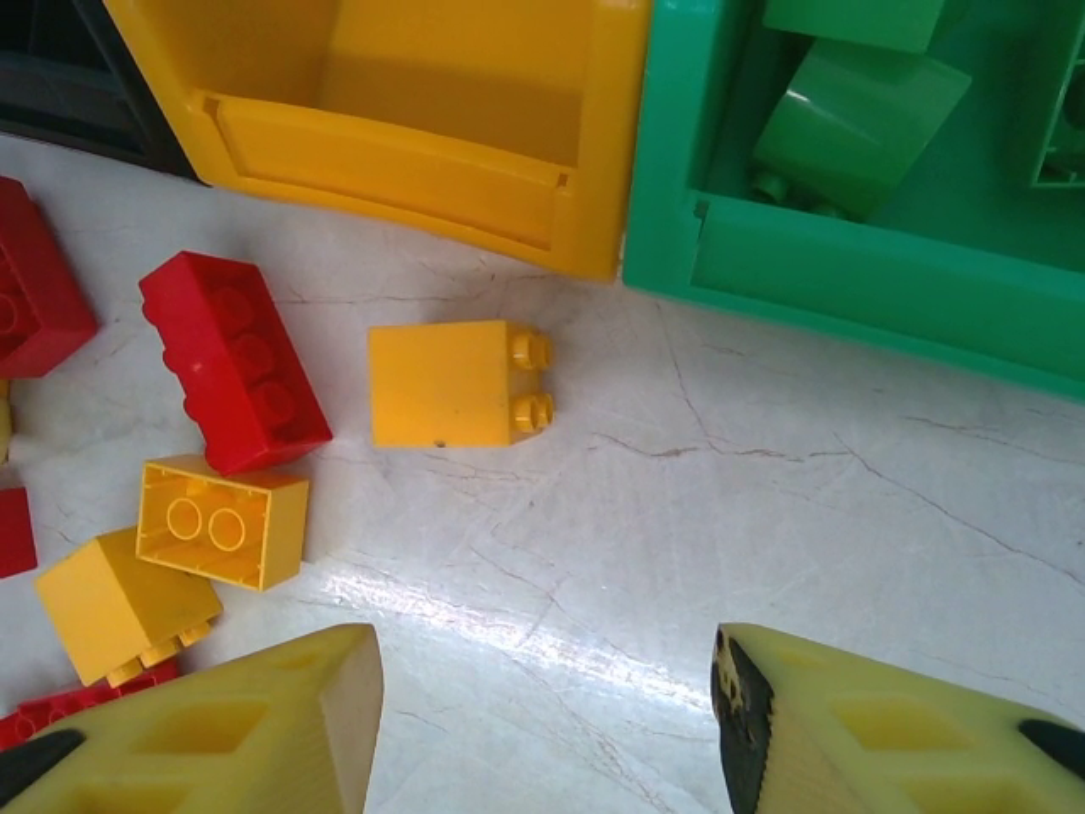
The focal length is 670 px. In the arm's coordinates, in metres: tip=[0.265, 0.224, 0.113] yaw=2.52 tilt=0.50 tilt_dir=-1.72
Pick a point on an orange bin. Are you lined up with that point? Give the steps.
Orange bin: at (465, 119)
Where the gripper would land: (629, 526)
Error right in the picture: about -0.044 m
Error up in the picture: about 0.118 m
Picture right, in the arm's axes = (cos(yaw), sin(yaw)) = (cos(2.52), sin(2.52)) = (-0.813, 0.582)
Picture up, in the arm's axes = (-sin(yaw), cos(yaw)) = (-0.582, -0.813)
Move = error right * picture right + error up * picture up = -0.044 * (-0.813, 0.582) + 0.118 * (-0.582, -0.813) = (-0.033, -0.122) m
Target = tip + move = (0.265, 0.224) + (-0.033, -0.122) = (0.232, 0.102) m
Length of the move = sqrt((-0.033)^2 + (-0.122)^2) = 0.126 m
Lined up (within 0.02 m)? 0.126 >= 0.02, so no
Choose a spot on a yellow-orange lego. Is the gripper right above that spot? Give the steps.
Yellow-orange lego: at (122, 611)
Where the gripper would land: (629, 526)
Error right in the picture: about -0.151 m
Error up in the picture: about -0.027 m
Picture right, in the arm's axes = (cos(yaw), sin(yaw)) = (cos(2.52), sin(2.52)) = (-0.813, 0.582)
Picture up, in the arm's axes = (-sin(yaw), cos(yaw)) = (-0.582, -0.813)
Move = error right * picture right + error up * picture up = -0.151 * (-0.813, 0.582) + (-0.027) * (-0.582, -0.813) = (0.138, -0.066) m
Target = tip + move = (0.265, 0.224) + (0.138, -0.066) = (0.403, 0.158) m
Length of the move = sqrt(0.138^2 + (-0.066)^2) = 0.153 m
Lined up (within 0.02 m)? 0.153 >= 0.02, so no
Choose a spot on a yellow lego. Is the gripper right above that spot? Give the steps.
Yellow lego: at (458, 382)
Where the gripper would land: (629, 526)
Error right in the picture: about -0.038 m
Error up in the picture: about 0.041 m
Picture right, in the arm's axes = (cos(yaw), sin(yaw)) = (cos(2.52), sin(2.52)) = (-0.813, 0.582)
Picture up, in the arm's axes = (-sin(yaw), cos(yaw)) = (-0.582, -0.813)
Move = error right * picture right + error up * picture up = -0.038 * (-0.813, 0.582) + 0.041 * (-0.582, -0.813) = (0.007, -0.055) m
Target = tip + move = (0.265, 0.224) + (0.007, -0.055) = (0.272, 0.169) m
Length of the move = sqrt(0.007^2 + (-0.055)^2) = 0.055 m
Lined up (within 0.02 m)? 0.055 >= 0.02, so no
